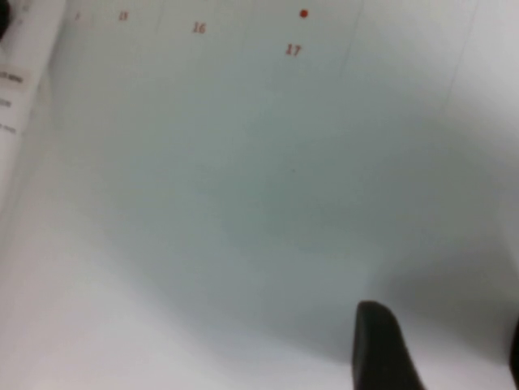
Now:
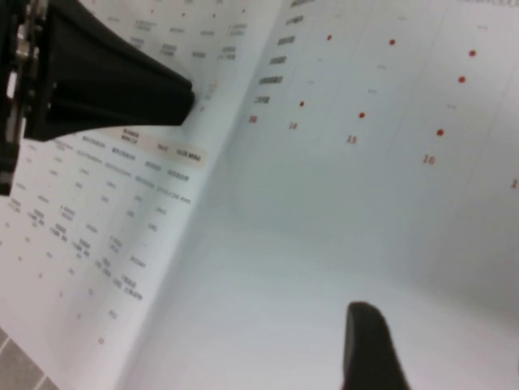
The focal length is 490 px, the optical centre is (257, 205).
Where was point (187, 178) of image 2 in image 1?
[9, 103]
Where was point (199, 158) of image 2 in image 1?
[21, 80]
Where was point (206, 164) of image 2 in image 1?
[30, 87]
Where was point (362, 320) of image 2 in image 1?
on the gripper
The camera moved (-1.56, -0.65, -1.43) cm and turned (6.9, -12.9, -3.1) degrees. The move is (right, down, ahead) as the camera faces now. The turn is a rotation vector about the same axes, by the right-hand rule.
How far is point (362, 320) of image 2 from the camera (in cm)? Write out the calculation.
Same point in image 1: it moves with the camera, so can't triangulate
Estimated depth ≈ 10.3 cm
